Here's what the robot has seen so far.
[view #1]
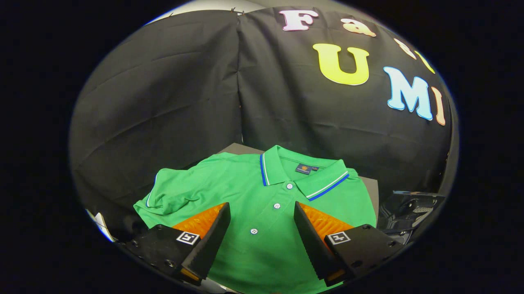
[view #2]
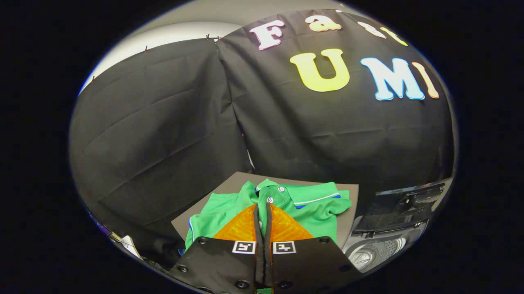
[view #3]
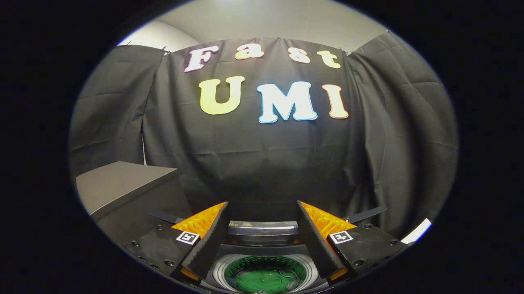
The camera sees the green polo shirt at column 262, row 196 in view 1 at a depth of 7.8 inches.
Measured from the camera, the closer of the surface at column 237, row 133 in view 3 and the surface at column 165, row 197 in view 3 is the surface at column 165, row 197 in view 3.
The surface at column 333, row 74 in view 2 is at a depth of 21.7 inches.
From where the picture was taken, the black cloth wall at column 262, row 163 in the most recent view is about 31.9 inches away.
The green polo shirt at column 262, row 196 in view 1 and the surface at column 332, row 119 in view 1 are 26.6 inches apart.
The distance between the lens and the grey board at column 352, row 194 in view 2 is 9.2 inches.
